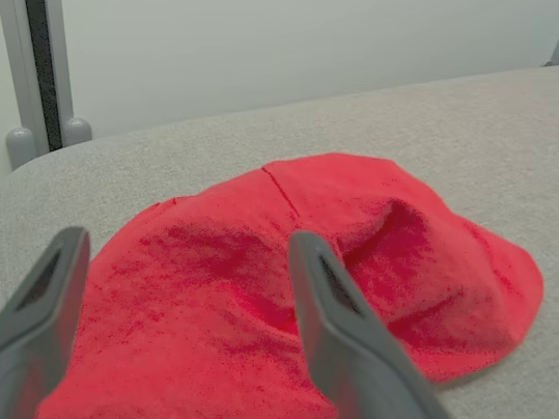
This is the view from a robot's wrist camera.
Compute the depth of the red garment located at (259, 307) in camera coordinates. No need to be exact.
21 centimeters
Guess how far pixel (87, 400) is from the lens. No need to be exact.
19 centimeters
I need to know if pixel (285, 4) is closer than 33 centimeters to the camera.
no
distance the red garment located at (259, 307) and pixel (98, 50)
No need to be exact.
57 centimeters
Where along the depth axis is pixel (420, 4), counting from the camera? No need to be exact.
92 centimeters
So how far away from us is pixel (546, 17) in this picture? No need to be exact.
112 centimeters
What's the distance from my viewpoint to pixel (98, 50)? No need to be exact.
66 centimeters
